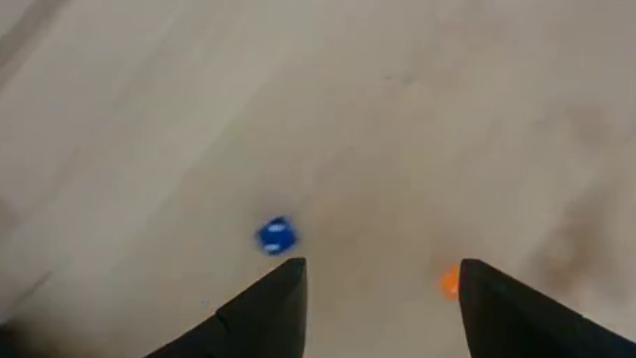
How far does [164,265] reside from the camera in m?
0.213

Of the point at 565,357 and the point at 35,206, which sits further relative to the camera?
the point at 35,206

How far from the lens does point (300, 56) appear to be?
216 millimetres

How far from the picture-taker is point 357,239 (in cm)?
21.3

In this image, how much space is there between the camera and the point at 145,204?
21.4 cm

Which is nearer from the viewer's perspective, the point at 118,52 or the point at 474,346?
the point at 474,346

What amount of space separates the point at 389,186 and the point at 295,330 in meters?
0.134

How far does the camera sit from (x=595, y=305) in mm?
211

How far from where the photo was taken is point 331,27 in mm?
216

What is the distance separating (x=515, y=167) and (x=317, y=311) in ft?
0.388

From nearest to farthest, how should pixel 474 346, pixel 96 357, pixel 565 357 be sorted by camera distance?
pixel 565 357
pixel 474 346
pixel 96 357

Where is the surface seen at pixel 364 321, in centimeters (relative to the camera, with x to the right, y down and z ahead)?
(2.2, 6.8, 21.1)

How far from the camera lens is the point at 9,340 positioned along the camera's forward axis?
21.0 centimetres

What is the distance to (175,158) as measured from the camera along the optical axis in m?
0.215

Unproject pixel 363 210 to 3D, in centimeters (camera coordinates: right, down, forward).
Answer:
(2.2, 1.5, 21.3)

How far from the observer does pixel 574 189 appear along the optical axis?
0.213 meters

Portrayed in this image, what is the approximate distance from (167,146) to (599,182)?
0.209 meters

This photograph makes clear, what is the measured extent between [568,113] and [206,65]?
0.575 ft

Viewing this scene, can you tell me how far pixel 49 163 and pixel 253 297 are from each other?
177 millimetres

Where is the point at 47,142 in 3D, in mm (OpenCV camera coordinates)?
(-126, -17, 215)

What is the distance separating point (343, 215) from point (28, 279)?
0.495 ft

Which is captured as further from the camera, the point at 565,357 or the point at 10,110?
the point at 10,110

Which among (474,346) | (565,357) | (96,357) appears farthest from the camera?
(96,357)
